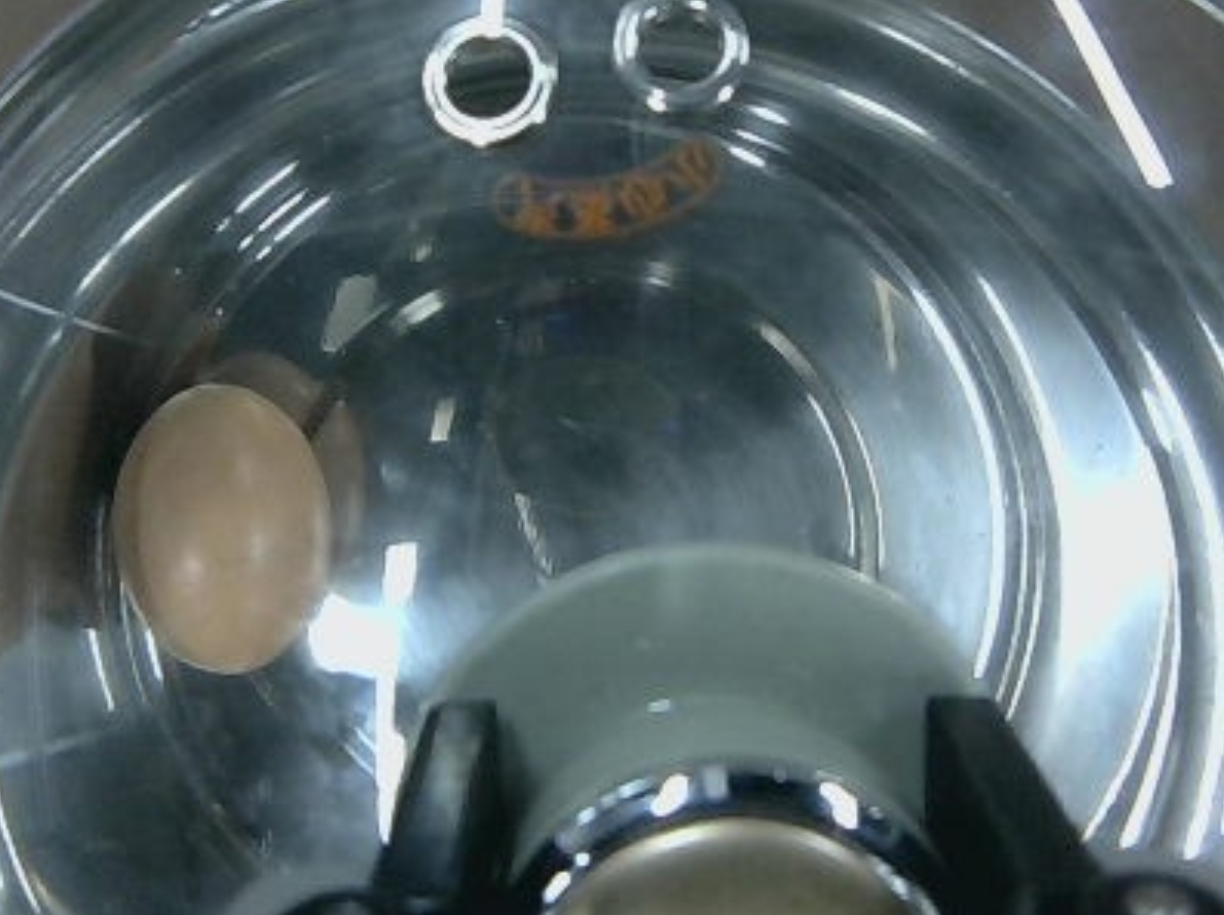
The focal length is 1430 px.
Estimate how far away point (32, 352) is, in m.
0.204
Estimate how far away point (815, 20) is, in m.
0.214
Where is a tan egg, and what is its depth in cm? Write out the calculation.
Pixel: (220, 491)
Endpoints: (220, 386), (220, 670)
Size in the image = 670 - 386 = 284 px
Physical size ~ 5.0 cm
Depth = focal length * physical size / size in the image = 1430 * 5.0 / 284 = 25.2 cm
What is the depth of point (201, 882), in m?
0.244
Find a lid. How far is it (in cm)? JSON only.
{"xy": [1049, 260], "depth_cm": 24.1}
